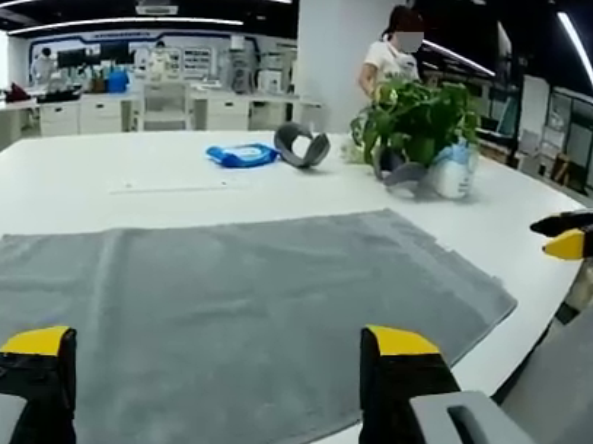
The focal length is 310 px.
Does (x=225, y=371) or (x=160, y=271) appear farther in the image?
(x=160, y=271)

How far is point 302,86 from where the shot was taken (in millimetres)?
3813

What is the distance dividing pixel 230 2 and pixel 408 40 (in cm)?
506.1

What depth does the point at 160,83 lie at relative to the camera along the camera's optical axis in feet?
7.929

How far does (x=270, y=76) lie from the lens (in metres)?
3.635

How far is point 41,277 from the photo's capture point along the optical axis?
0.270m

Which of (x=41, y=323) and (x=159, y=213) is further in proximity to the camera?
(x=159, y=213)

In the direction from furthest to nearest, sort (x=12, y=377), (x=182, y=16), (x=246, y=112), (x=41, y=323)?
(x=182, y=16) → (x=246, y=112) → (x=41, y=323) → (x=12, y=377)

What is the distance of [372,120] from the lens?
0.825 meters

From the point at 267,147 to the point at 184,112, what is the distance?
6.975ft

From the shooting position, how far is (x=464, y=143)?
72.5cm

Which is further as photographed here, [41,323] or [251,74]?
[251,74]

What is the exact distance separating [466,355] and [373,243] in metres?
0.244

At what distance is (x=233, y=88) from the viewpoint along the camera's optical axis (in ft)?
10.852

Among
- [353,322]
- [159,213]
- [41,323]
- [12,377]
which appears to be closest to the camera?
[12,377]

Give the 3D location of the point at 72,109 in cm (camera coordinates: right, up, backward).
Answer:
(-191.2, 95.8, -202.1)

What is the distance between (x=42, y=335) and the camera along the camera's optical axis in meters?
0.072

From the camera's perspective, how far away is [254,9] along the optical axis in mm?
5160

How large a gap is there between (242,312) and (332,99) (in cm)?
328.2

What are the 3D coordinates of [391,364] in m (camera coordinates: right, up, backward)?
(0.034, -0.048, -0.093)

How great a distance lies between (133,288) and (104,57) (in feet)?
20.289

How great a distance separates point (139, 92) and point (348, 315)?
3.063m

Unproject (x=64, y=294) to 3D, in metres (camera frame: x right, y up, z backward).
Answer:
(-0.245, -0.088, -0.260)
